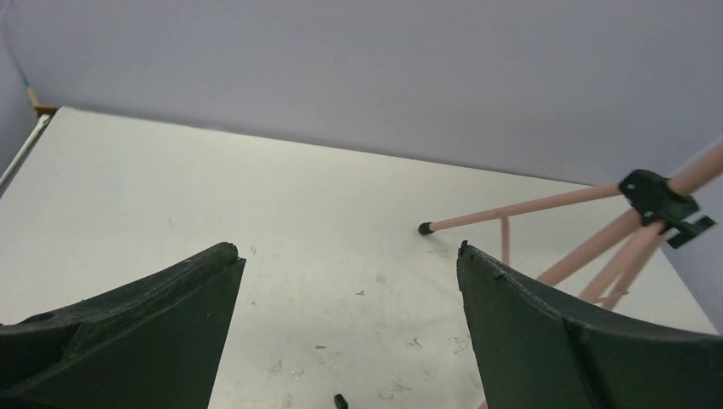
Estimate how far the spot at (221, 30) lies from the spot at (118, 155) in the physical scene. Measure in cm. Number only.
23.4
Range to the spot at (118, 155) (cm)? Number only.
53.0
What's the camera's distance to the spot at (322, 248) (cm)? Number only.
52.9
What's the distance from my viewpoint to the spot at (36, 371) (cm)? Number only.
5.6
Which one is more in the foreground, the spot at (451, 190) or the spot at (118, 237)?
spot at (118, 237)
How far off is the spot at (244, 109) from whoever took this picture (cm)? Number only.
59.3
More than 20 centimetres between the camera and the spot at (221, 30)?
yes
